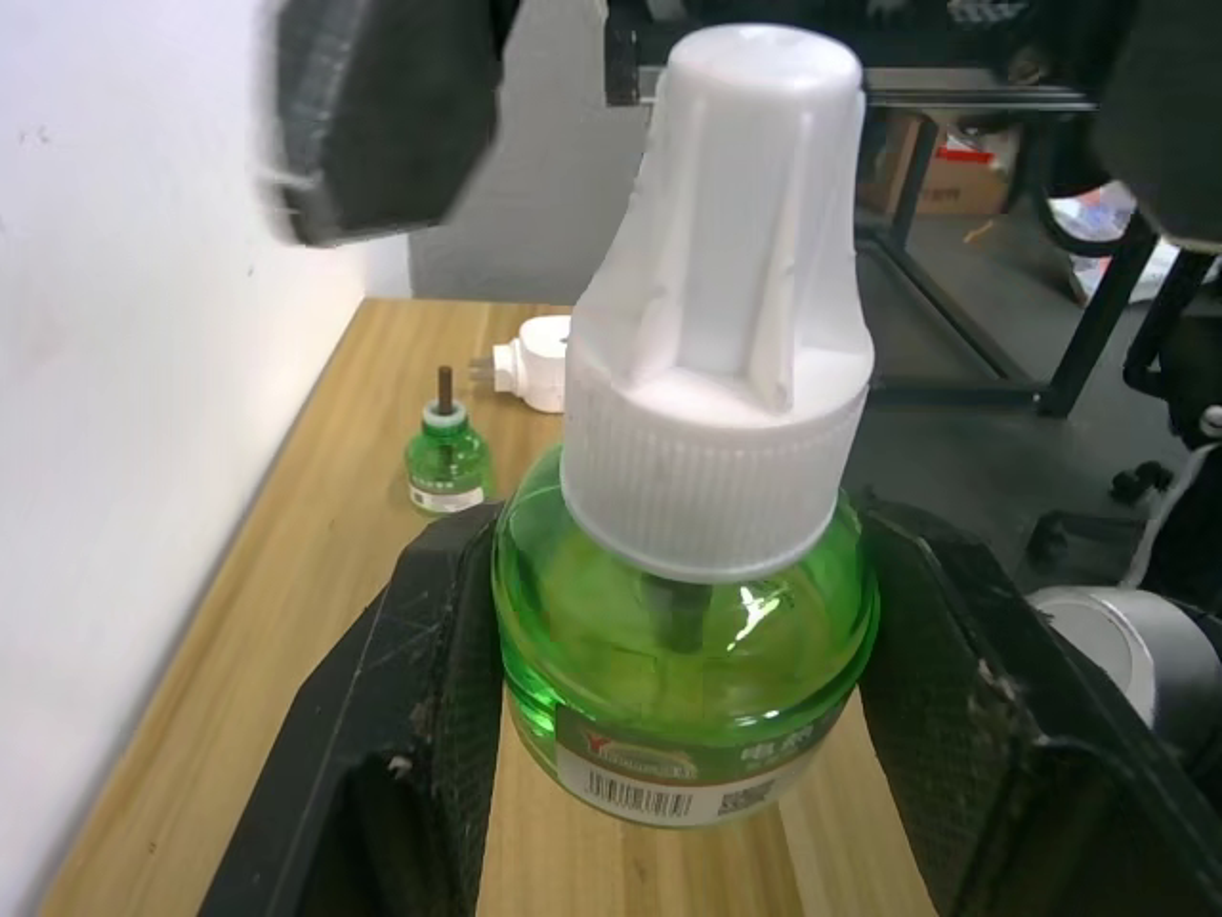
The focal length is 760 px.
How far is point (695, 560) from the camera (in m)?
0.065
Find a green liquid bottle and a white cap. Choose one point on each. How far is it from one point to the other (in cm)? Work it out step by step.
Green liquid bottle: pixel (447, 457), depth ≈ 33.9 cm
White cap: pixel (722, 352), depth ≈ 5.9 cm
Offset in the image plane ≈ 8.3 cm
Depth offset = 33.9 − 5.9 = 28.0 cm
Straight-line distance = √(offset in the image plane² + depth offset²) = √(8.3² + 28.0²) = 29.2 cm
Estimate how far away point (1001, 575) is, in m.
0.072
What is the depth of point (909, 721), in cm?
7.2
